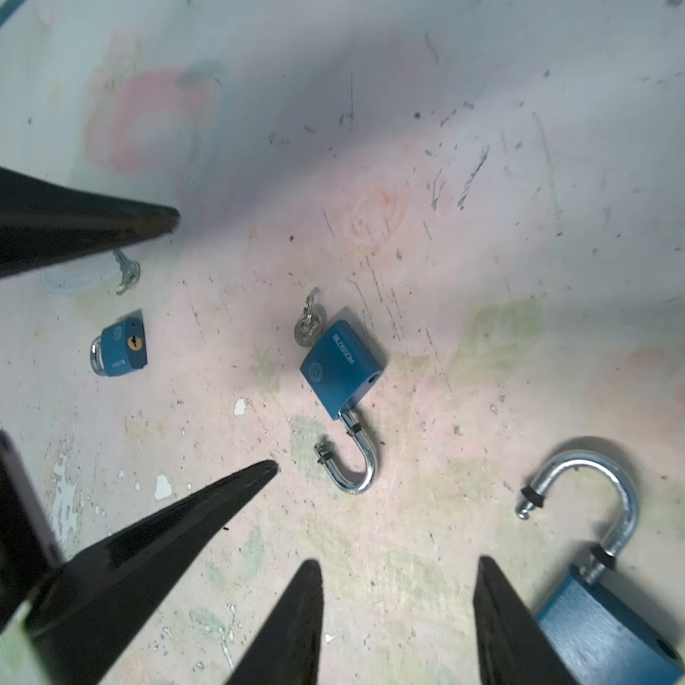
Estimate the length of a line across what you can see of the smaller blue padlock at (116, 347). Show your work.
Actual span ≈ 3.7 cm
Edge pixels: (113, 324), (121, 374)
Apparent span = √((121 - 113)² + (374 - 324)²) = 51 px
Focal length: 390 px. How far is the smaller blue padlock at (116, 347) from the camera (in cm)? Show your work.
Distance = focal length · actual span / apparent span = 390 · 3.7 / 51 = 28.3 cm
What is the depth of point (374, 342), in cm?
20.6
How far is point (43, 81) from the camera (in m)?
0.383
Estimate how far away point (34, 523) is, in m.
0.112
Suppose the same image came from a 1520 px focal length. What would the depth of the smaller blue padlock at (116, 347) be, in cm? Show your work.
Distance = focal length · actual span / apparent span = 1520 · 3.7 / 51 = 110.3 cm
